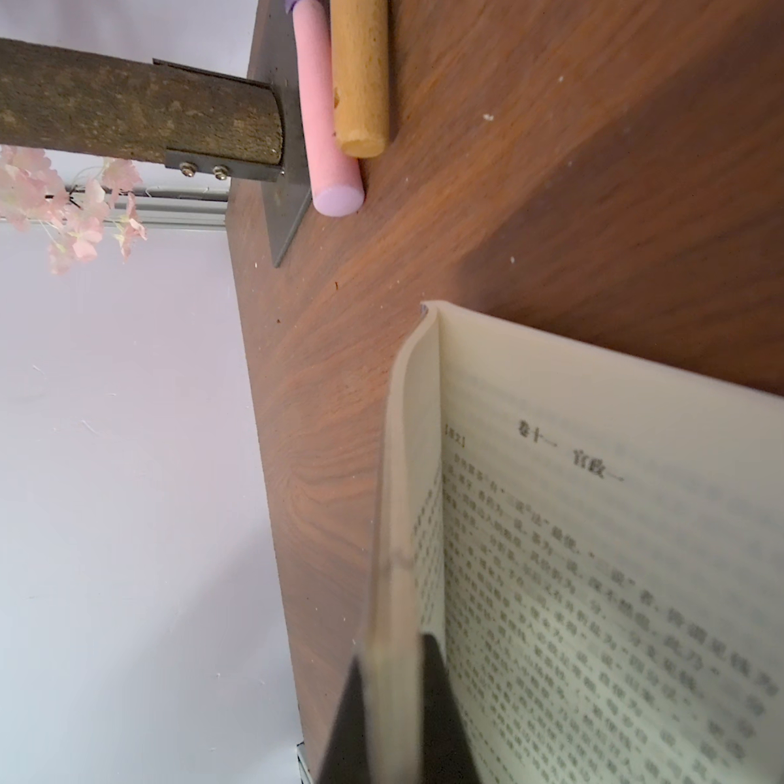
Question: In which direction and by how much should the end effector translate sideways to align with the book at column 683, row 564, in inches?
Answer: 2.6 inches right.

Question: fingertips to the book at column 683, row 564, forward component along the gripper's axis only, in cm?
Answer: Approx. 0.7 centimetres.

